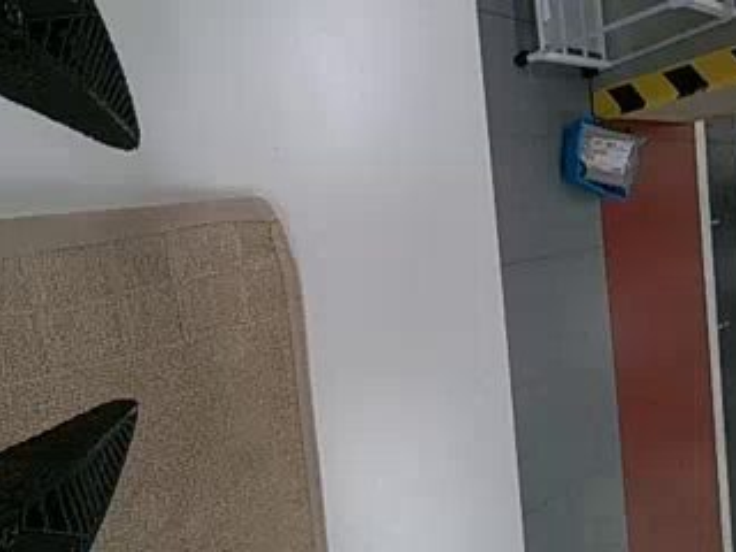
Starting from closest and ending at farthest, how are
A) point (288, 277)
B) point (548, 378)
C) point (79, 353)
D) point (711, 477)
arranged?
1. point (79, 353)
2. point (288, 277)
3. point (548, 378)
4. point (711, 477)

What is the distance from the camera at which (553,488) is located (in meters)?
1.775

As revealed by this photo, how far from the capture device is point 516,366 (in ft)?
5.460

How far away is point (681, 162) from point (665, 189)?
0.716 feet

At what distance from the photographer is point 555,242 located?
1795mm

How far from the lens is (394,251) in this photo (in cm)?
32.4

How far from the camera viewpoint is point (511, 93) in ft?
5.448

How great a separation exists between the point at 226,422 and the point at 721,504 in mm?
3158

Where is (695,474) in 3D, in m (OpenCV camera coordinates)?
(1.541, 0.940, 2.437)

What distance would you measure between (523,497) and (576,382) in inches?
18.15

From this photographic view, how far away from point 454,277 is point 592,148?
1.645 metres

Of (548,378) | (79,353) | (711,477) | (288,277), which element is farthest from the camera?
(711,477)

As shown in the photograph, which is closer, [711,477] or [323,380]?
[323,380]

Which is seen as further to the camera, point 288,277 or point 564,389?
point 564,389

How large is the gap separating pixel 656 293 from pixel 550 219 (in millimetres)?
804

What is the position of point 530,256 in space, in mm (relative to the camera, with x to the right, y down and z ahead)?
(541, -66, 1709)

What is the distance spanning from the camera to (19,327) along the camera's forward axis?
0.200 meters

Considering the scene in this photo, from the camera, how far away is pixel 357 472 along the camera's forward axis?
309 millimetres

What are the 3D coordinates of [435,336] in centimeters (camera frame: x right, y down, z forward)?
(4.6, 4.2, 34.4)

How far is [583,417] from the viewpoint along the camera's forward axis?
1.887 meters

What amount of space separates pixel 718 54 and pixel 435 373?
1.777 metres

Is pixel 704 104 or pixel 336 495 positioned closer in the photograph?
pixel 336 495

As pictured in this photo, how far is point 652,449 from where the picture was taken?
86.14 inches
